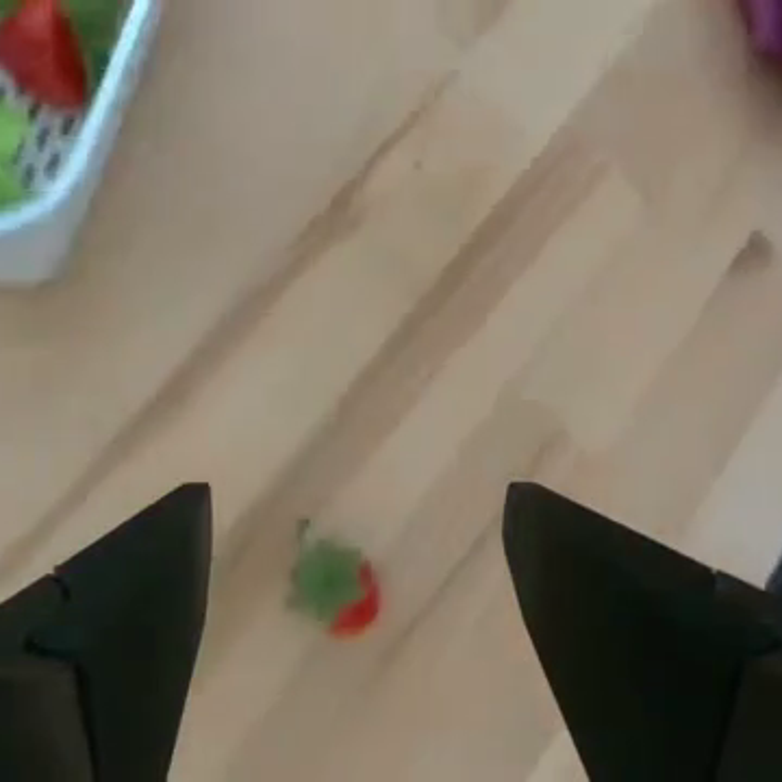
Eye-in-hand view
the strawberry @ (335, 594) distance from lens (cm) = 22.9
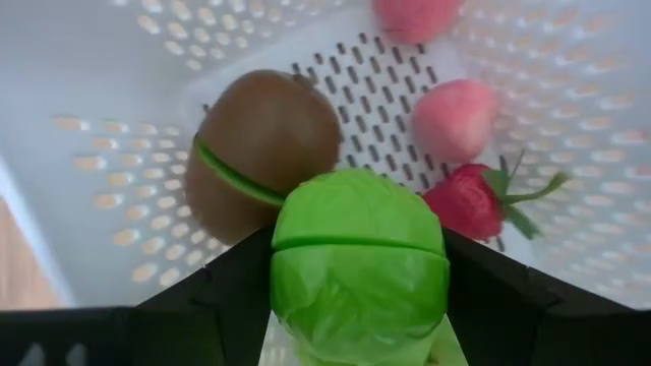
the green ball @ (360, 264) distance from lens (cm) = 7.3
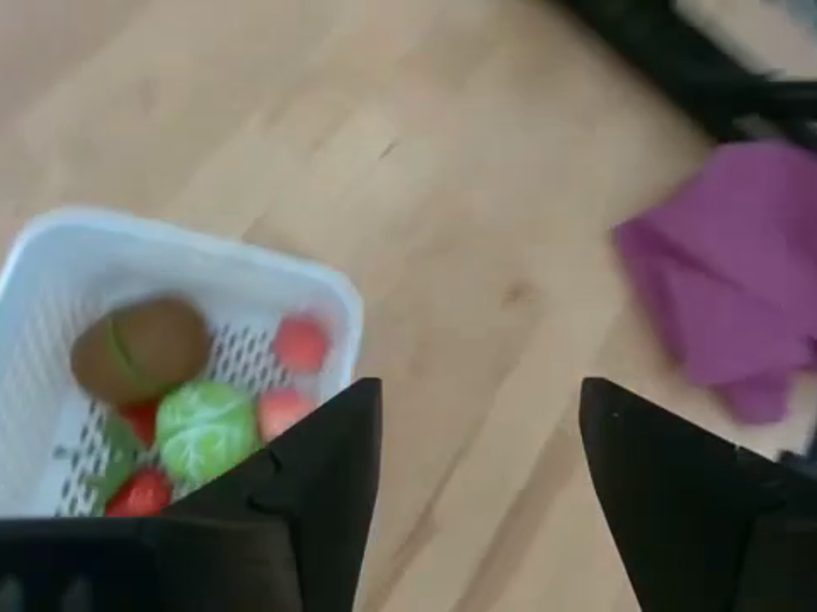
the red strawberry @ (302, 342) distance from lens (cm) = 30.8
